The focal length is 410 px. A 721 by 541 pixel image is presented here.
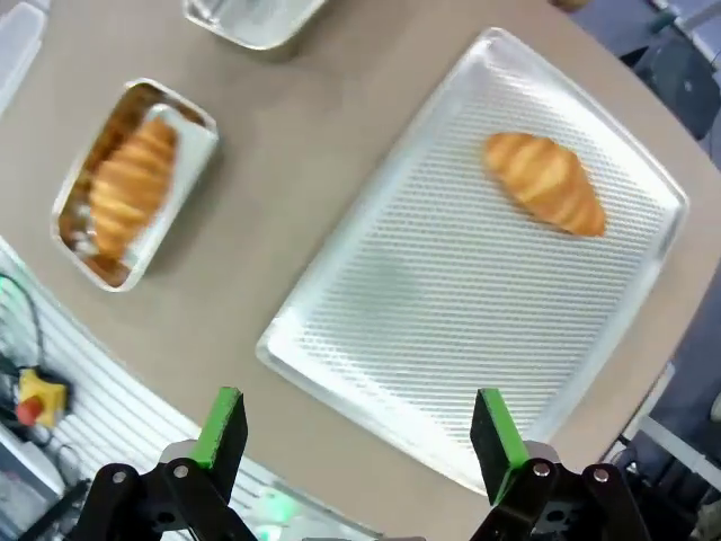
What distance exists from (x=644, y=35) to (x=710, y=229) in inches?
55.97

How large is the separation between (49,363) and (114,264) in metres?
0.37

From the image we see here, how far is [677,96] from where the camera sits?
0.78 meters

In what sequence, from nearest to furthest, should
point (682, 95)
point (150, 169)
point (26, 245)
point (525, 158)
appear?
point (525, 158)
point (150, 169)
point (26, 245)
point (682, 95)

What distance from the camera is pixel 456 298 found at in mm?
380

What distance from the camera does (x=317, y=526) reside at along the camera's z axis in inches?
20.92

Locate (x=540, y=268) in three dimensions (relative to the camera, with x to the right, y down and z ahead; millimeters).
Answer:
(176, -9, 376)

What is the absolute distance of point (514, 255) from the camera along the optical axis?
0.38 metres

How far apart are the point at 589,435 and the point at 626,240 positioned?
8.82 inches

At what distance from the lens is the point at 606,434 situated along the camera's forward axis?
0.40 metres

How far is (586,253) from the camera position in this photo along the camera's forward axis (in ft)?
1.23

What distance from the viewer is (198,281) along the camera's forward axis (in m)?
0.39

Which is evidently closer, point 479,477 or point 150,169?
point 150,169

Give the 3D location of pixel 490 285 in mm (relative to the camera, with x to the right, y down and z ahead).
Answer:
(124, 7, 379)

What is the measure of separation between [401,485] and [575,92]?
1.494 ft

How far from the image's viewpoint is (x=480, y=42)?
34.7cm

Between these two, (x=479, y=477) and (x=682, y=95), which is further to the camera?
(x=682, y=95)

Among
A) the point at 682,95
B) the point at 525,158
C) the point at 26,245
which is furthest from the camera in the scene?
the point at 682,95

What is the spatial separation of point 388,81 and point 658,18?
5.452 ft

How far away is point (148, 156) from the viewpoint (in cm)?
34.6

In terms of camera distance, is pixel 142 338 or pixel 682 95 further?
pixel 682 95

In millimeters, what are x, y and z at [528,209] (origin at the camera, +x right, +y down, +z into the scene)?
(154, -64, 351)

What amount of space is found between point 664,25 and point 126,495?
1954 millimetres
